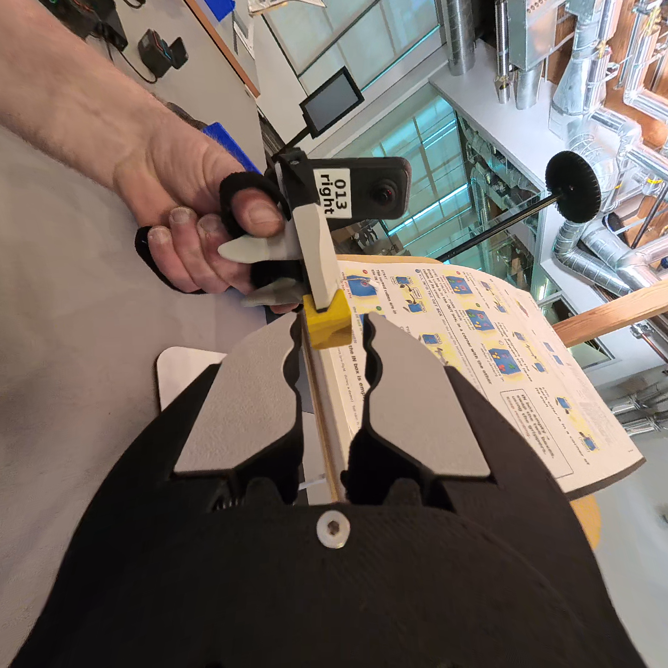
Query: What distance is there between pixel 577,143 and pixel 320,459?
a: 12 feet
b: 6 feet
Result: a
